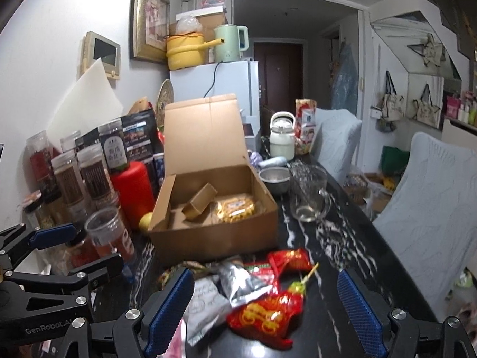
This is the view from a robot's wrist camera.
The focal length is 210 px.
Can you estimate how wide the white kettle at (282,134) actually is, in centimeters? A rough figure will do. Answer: 10cm
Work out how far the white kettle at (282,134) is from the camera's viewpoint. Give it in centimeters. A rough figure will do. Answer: 76cm
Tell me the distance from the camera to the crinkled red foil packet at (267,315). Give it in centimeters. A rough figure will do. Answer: 25cm
